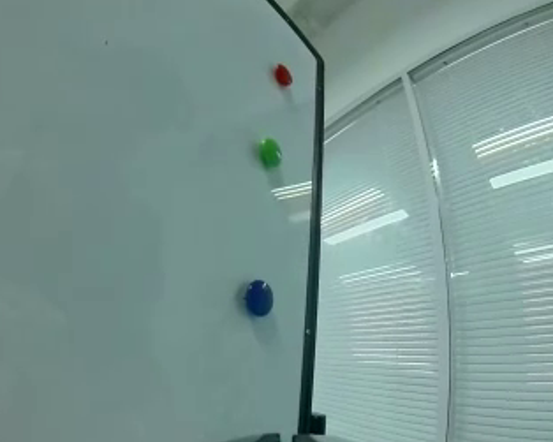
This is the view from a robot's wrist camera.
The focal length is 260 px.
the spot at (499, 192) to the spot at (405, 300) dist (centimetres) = 42.3
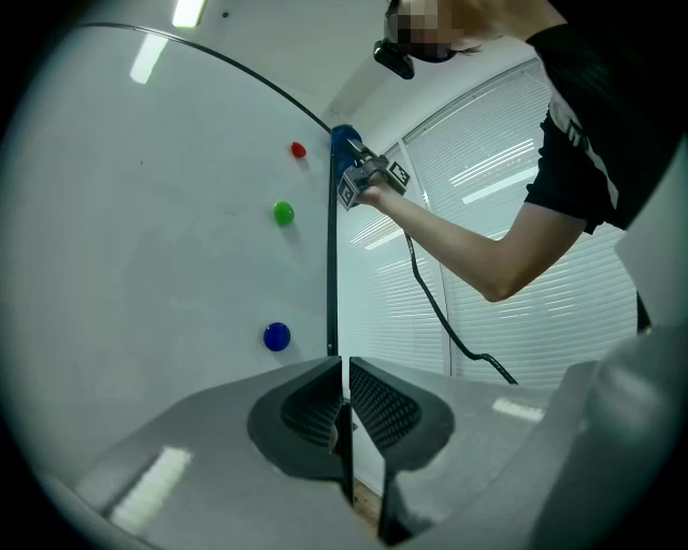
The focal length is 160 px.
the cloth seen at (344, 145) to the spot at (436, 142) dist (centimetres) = 78.8
